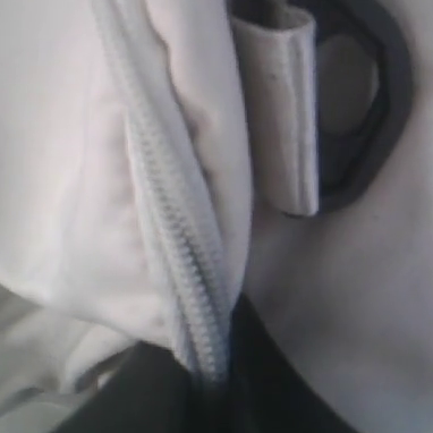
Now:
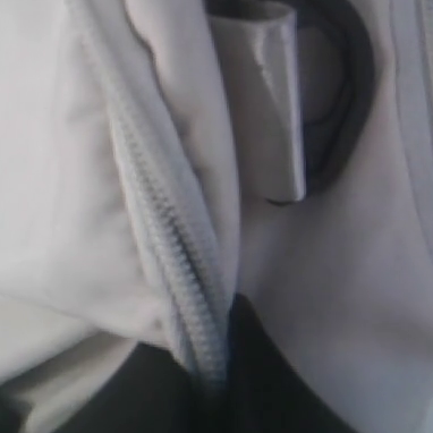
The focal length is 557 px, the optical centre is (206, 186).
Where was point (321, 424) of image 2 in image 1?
on the gripper
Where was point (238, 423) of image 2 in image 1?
on the gripper
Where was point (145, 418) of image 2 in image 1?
on the gripper
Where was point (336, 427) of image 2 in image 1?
on the gripper
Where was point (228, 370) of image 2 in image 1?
on the gripper
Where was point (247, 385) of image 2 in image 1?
on the gripper
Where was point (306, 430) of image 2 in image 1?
on the gripper
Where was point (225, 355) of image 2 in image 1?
on the gripper
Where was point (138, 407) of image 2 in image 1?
on the gripper
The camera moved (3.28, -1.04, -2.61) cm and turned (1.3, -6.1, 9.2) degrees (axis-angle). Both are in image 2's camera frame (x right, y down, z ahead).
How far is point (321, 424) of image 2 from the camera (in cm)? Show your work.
Same point in image 1: it moves with the camera, so can't triangulate
Estimated depth ~ 7.3 cm
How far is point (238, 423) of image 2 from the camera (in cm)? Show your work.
Same point in image 1: it moves with the camera, so can't triangulate
Estimated depth ~ 7.4 cm
